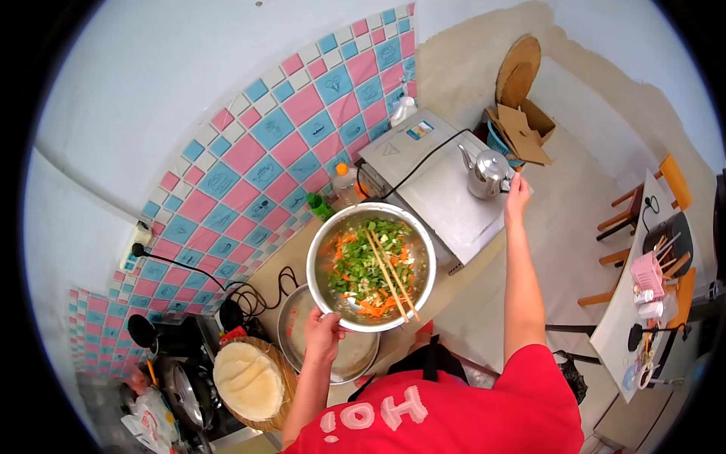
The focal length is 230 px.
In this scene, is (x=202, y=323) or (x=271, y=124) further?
(x=202, y=323)

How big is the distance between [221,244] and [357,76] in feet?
2.220

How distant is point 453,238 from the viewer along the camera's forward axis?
0.557 m

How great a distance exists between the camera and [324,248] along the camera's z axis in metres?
0.513

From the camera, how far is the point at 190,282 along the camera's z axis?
0.632 meters

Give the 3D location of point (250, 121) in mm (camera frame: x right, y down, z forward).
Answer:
(-299, -248, 437)

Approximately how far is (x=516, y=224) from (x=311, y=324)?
45.7 cm

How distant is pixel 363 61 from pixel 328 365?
2.372 ft

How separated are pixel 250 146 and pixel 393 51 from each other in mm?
495

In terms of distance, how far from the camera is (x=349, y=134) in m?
0.720

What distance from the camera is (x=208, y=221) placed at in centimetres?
54.5

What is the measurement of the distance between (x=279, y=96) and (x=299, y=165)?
0.260 metres

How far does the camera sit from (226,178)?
0.497 m

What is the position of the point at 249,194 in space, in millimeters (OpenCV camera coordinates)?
(-384, -99, 603)

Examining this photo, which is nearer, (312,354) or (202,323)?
(312,354)

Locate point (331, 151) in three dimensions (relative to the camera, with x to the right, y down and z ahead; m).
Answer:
(-0.157, -0.254, 0.725)

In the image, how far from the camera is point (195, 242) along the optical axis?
1.779 feet

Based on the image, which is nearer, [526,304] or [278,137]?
[526,304]

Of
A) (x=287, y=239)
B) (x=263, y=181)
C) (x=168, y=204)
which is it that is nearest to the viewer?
(x=168, y=204)

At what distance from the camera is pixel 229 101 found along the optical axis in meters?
0.358

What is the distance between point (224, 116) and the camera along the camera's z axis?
37.8cm

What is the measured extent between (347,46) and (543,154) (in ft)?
4.294

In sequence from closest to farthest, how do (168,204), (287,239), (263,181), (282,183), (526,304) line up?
(526,304) → (168,204) → (263,181) → (282,183) → (287,239)
